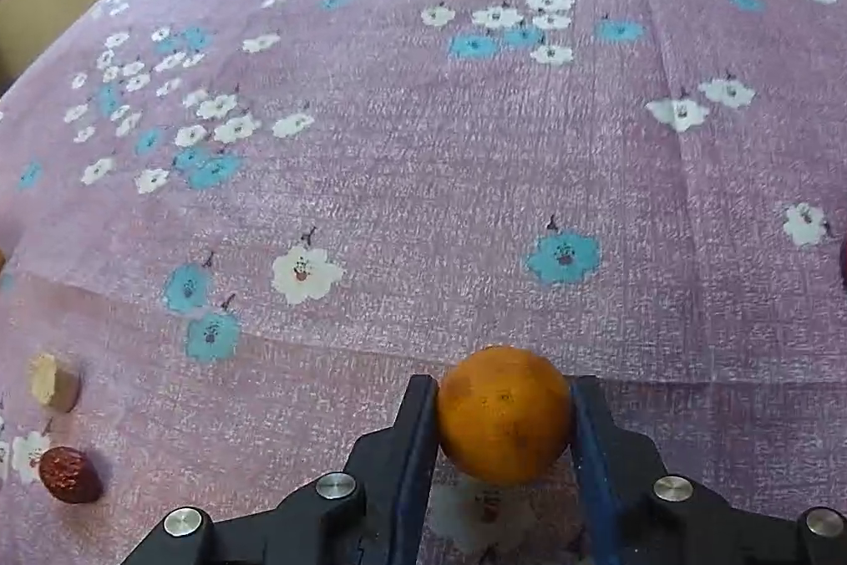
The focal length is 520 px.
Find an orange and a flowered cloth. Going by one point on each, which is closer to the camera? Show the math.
Orange: pixel (504, 403), depth ≈ 10.6 cm
Flowered cloth: pixel (365, 169), depth ≈ 19.7 cm
Comparison: 10.6 < 19.7
Closer: orange
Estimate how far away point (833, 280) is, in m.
0.150
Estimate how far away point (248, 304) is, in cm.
16.2
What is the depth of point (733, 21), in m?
0.254
